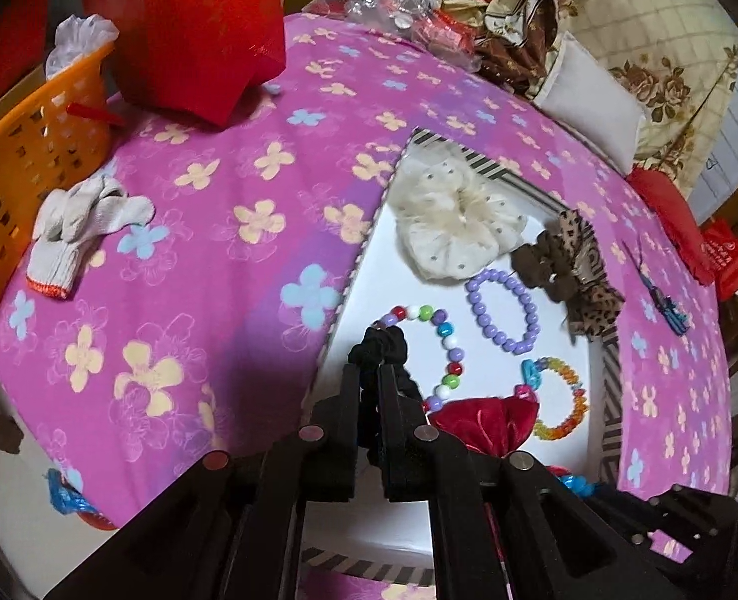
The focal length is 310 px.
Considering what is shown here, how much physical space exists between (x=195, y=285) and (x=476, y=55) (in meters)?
0.921

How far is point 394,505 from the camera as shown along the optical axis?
0.140m

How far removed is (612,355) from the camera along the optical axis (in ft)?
0.644

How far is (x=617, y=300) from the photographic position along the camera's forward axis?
18.5 cm

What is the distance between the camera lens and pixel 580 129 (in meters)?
0.650

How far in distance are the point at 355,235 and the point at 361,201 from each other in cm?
3.7

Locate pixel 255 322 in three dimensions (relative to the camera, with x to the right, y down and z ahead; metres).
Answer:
(-0.067, 0.013, 0.173)

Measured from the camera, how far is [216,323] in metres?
0.166

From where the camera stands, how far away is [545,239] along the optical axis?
0.239 metres

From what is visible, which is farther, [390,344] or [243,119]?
[243,119]

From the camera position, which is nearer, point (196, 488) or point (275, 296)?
point (196, 488)

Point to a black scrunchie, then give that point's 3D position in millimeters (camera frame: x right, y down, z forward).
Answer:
(378,346), at (4, 20, 131)

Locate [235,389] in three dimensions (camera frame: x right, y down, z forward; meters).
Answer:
(-0.073, 0.049, 0.152)

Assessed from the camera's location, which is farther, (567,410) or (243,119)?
(243,119)

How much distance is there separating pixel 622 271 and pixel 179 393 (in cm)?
50.2

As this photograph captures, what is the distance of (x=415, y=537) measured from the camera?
0.439ft

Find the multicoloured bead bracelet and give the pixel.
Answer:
(448,344)

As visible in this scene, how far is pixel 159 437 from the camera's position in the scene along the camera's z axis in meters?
0.126

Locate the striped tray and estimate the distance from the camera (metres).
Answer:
[610, 374], 0.191 metres

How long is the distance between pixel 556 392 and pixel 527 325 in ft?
0.194
